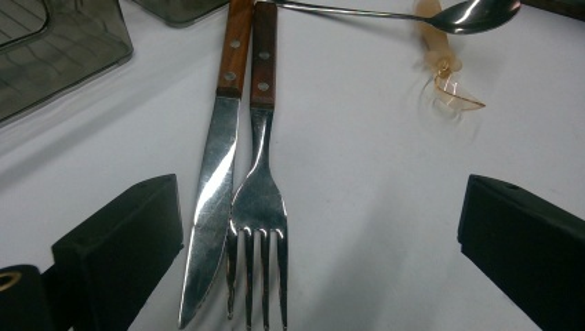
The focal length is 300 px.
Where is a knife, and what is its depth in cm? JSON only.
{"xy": [215, 175], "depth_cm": 13.2}
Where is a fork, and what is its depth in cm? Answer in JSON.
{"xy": [258, 213], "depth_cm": 12.7}
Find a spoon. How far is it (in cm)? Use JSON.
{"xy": [473, 17], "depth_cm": 19.5}
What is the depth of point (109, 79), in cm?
16.0
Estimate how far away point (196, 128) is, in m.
0.150
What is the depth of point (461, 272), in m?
0.128
